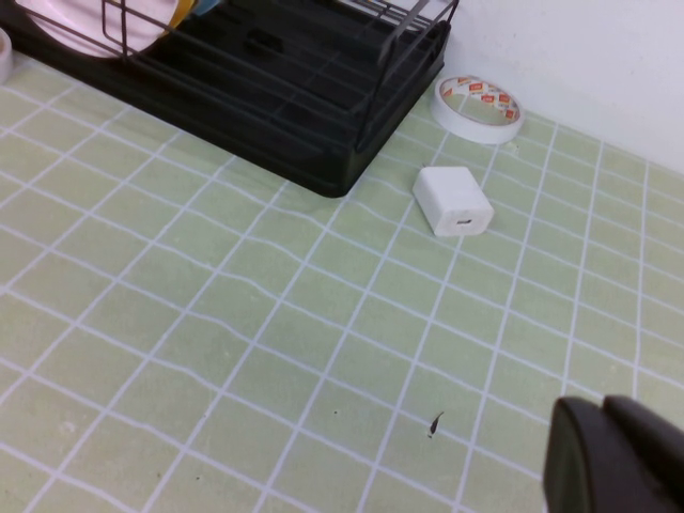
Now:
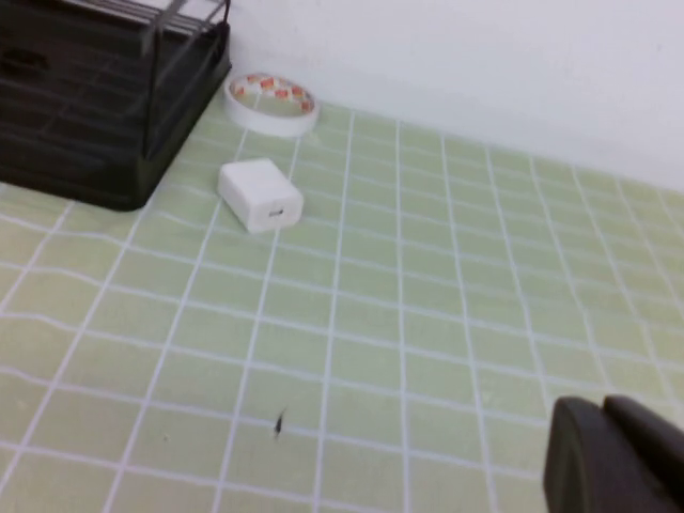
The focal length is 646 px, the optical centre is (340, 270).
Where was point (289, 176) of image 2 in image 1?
[481, 186]
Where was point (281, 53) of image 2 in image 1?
[496, 58]
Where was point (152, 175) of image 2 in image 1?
[358, 167]
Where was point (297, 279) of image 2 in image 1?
[473, 290]
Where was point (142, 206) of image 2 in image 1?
[344, 195]
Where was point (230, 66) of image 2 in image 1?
[442, 66]
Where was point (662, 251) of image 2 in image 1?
out of view
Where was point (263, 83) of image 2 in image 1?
[472, 87]
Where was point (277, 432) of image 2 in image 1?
[431, 432]
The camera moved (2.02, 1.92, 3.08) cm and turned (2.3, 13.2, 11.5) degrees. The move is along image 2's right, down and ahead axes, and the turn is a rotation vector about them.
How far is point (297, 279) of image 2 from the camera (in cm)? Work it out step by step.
Match in image 1: (473, 290)
Lens distortion: small
With the camera's turn undone = (473, 290) rotated by (-2.3, -13.2, -11.5) degrees = (327, 304)
Shift in x = 327 - 297 = 30 px
Pixels from centre = 327 - 340 = -13 px
Depth = (focal length * move right - pixels from centre * move ahead) / shift = (646 * 2.02 - (-13) * 3.08) / 30 = (1304.92 - (-40.04)) / 30 = 1344.96 / 30 = 44.8 cm
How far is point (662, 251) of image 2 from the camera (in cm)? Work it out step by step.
Match in image 1: out of view, so can't triangulate
Depth by eye: about 61.6 cm
